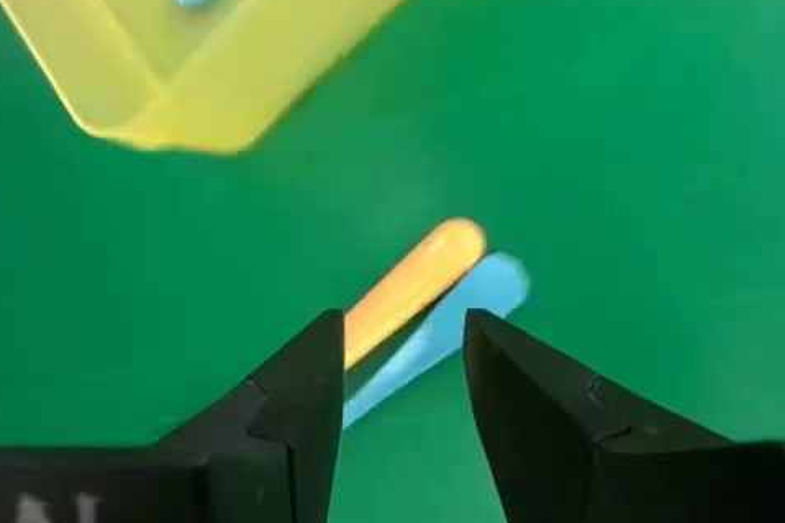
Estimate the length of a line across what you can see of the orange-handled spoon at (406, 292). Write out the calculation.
Actual size ≈ 1.8 cm
Opposite edges: (388, 272), (421, 308)
Size in the image = √((421 - 388)² + (308 - 272)²) = 49 px
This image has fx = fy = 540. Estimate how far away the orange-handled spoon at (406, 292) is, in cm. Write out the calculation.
Distance from the camera = focal length · actual size / size in the image = 540 · 1.8 / 49 = 19.8 cm
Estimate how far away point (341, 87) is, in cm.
21.2
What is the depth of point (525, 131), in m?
0.189
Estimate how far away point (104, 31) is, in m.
0.228
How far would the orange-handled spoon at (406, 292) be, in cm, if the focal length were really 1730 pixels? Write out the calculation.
Distance from the camera = focal length · actual size / size in the image = 1730 · 1.8 / 49 = 63.6 cm
